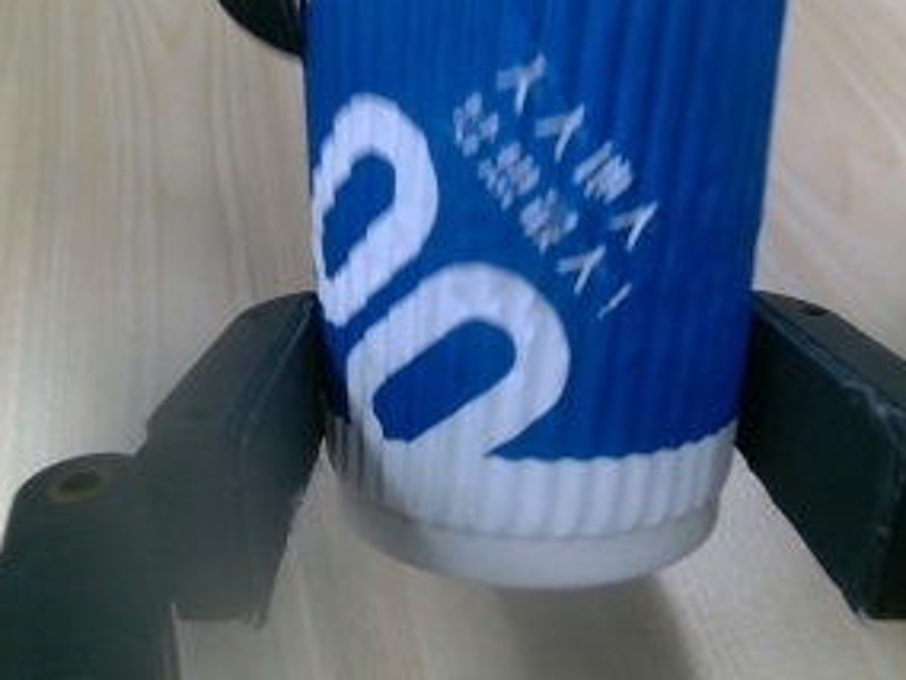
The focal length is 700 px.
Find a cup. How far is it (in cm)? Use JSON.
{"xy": [543, 49], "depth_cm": 5.9}
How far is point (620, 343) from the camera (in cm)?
6.6
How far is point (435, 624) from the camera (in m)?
0.13
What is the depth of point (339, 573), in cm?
13.6
